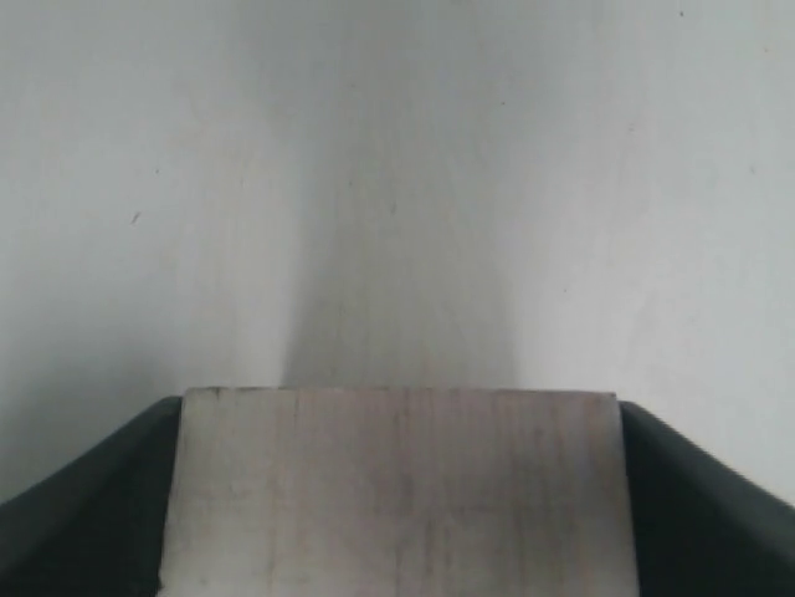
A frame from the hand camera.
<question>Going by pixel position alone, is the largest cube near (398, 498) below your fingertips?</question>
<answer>Yes.</answer>
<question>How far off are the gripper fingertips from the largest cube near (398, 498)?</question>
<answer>Approximately 24mm.</answer>
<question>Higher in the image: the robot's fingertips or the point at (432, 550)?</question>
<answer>The robot's fingertips.</answer>
